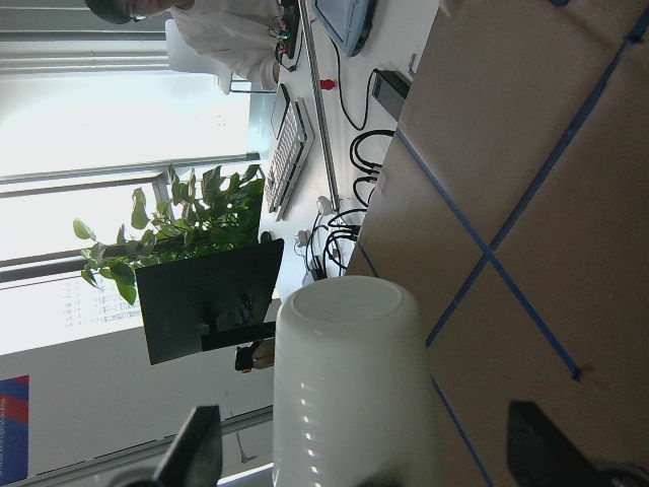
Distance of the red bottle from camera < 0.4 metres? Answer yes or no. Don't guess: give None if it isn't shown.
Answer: None
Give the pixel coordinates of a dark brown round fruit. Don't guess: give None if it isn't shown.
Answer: None
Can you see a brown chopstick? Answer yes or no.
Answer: No.
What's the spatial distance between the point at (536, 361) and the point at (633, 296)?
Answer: About 0.141 metres apart.
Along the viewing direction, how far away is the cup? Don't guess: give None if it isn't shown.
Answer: It's roughly 0.194 metres from the lens.
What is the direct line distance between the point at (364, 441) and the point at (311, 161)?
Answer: 1.032 metres or so.
